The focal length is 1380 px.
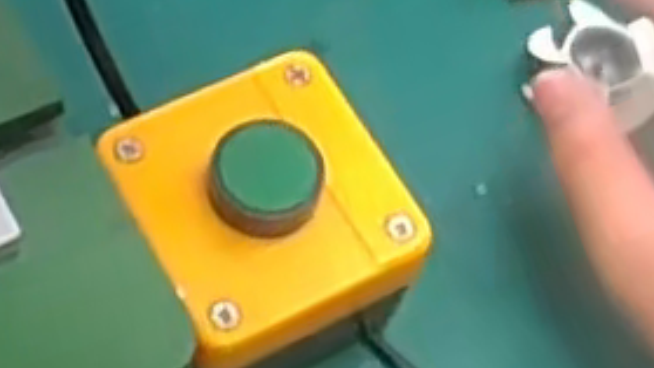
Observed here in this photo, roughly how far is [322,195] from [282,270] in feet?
0.075

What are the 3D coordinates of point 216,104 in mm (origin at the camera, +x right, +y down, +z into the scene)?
(-29, -21, 364)

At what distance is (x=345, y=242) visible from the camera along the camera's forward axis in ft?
1.152

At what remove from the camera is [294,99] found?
36.8 centimetres

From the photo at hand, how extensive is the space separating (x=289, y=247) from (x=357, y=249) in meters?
0.017

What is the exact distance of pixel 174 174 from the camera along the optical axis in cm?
35.4

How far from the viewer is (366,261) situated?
35.0cm

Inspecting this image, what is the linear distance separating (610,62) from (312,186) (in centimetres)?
13.9

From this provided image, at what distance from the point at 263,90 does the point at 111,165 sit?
4.6 cm

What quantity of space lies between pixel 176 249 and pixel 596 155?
117 mm

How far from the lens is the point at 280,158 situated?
0.348 m

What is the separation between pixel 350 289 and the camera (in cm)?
34.9

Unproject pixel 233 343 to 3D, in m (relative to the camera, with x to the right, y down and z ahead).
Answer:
(-0.023, 0.039, 0.336)

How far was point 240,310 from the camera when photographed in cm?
33.9

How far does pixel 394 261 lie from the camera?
0.352 m

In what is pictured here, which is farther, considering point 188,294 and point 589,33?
point 589,33

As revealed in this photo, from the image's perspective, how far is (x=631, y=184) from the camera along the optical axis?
371mm

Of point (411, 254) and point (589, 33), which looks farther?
point (589, 33)

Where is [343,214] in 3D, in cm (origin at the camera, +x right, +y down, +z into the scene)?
(0.4, 0.8, 35.4)
